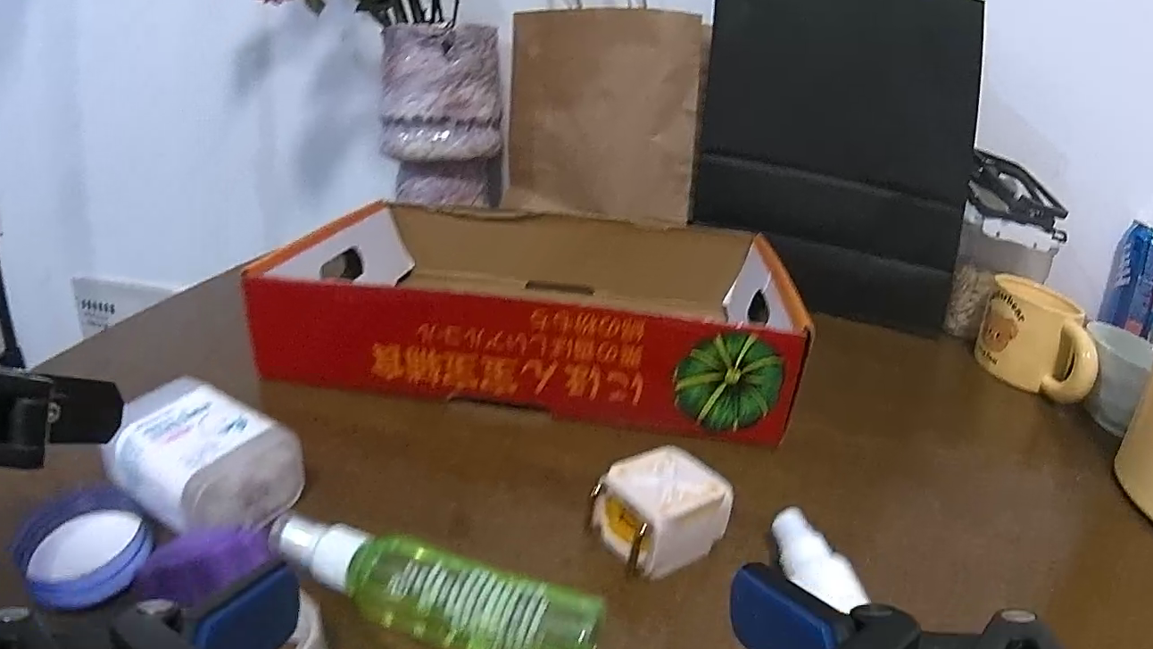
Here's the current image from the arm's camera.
Question: Were the cream cube-shaped gadget swapped with the yellow mug, would the cream cube-shaped gadget move toward the left side of the frame?
Answer: no

Question: Sweeping a ruler's edge top-to-bottom across the picture, which object does it meet first, the cream cube-shaped gadget or the yellow mug?
Answer: the yellow mug

Question: Of the yellow mug or the cream cube-shaped gadget, which would a right-moving sweep hit last?
Answer: the yellow mug

Question: Suppose the yellow mug and the cream cube-shaped gadget were aligned directly in front of the lens, one behind the other. Which would hide the other, the yellow mug or the cream cube-shaped gadget?
Answer: the cream cube-shaped gadget

Question: A helper must lay a rope straight from the camera to one object. Which requires the longest rope, the cream cube-shaped gadget or the yellow mug?
Answer: the yellow mug

